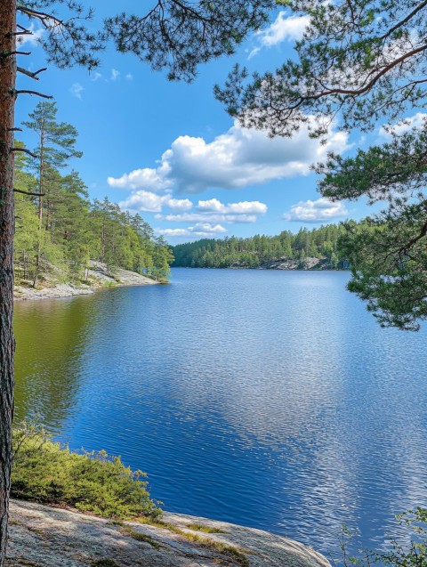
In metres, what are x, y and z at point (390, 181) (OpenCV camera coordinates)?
(3.56, -2.05, 7.84)

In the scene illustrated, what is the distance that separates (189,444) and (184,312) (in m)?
27.7

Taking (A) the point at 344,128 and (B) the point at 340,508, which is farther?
(B) the point at 340,508

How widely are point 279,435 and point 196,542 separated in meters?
8.64

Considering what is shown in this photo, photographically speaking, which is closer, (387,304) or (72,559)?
(72,559)

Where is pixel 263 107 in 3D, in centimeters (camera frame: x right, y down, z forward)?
(105, -367, 816)

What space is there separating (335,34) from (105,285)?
59.0 meters

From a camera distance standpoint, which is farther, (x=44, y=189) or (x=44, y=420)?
(x=44, y=189)

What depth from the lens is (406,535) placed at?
31.1ft

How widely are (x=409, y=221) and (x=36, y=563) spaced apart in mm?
8252

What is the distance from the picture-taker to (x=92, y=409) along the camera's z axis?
15828mm

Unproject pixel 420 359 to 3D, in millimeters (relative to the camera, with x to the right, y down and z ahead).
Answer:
(12542, 4585, 23719)

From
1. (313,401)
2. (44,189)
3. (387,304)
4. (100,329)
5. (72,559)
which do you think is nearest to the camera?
(72,559)

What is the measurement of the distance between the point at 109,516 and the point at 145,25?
7.96 m

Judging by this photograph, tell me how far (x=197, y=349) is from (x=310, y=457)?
1383 centimetres

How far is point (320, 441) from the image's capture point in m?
13.8

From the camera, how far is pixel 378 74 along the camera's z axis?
7.56 metres

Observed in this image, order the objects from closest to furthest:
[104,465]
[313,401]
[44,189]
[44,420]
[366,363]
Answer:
[104,465]
[44,420]
[313,401]
[366,363]
[44,189]

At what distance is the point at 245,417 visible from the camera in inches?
610

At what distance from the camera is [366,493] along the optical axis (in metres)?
11.0

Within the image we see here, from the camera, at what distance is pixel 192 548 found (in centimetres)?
563

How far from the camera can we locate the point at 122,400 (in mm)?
16844

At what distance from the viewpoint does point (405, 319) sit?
9.04 meters
